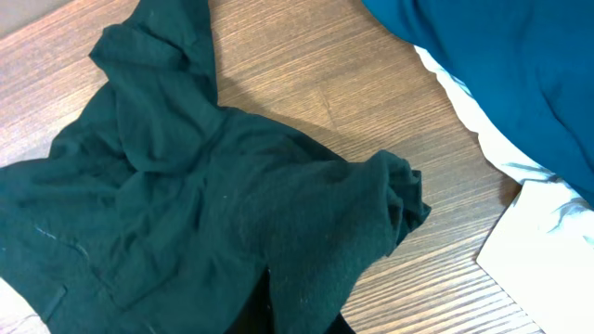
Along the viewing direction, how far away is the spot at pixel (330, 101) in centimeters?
Approximately 35.5 cm.
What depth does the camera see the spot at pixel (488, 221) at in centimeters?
31.2 cm, roughly.
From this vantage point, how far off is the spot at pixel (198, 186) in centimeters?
It's roughly 35.3 cm from the lens.
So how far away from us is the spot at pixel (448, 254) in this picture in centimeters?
The spot at pixel (448, 254) sits about 31.3 cm away.
